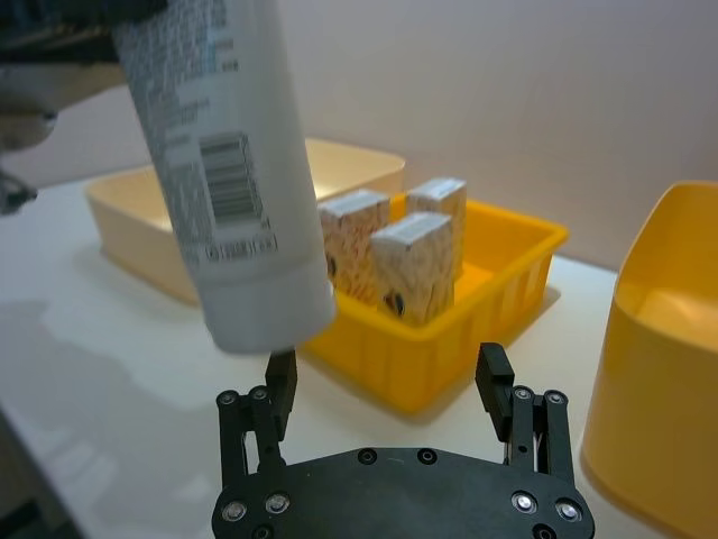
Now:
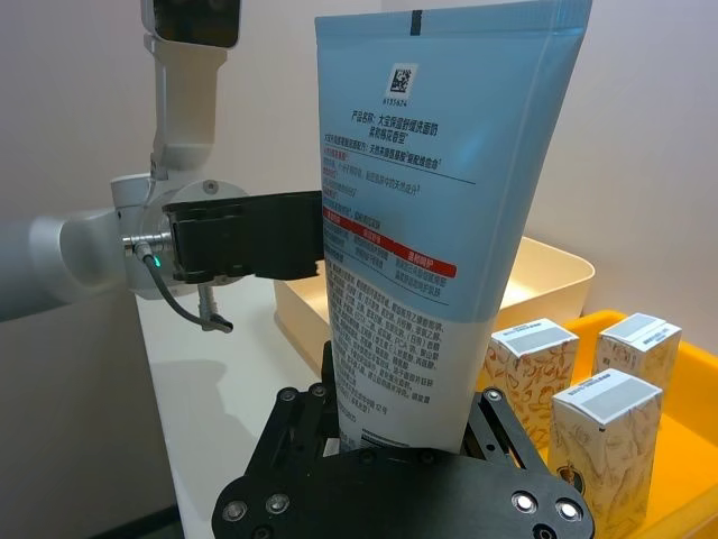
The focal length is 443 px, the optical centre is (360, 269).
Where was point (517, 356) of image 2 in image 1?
[339, 216]
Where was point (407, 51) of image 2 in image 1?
out of view
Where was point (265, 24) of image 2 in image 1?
out of view
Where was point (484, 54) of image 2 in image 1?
out of view
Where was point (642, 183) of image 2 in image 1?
[430, 79]
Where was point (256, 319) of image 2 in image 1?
[77, 256]
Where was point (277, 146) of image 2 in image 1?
hidden
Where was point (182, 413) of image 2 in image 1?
[0, 353]
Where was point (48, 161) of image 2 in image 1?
out of view
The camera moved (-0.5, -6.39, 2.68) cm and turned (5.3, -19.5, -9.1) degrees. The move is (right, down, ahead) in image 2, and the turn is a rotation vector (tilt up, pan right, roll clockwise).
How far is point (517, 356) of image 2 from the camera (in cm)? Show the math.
In image 1: (339, 216)
Lens distortion: small
Without the rotation = (339, 216) rotated by (-5.3, 19.5, 9.1) degrees = (499, 266)
Disparity in y = 266 - 356 = -90 px
Pixels from centre = 266 - 269 = -3 px
Depth = (focal length * move down - pixels from centre * move ahead) / disparity = (443 * (-6.39) - (-3) * 2.68) / (-90) = (-2830.77 - (-8.04)) / (-90) = -2822.73 / (-90) = 31.4 cm
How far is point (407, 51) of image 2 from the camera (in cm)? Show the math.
In image 1: out of view, so can't triangulate
Depth by eye ≈ 9.3 cm
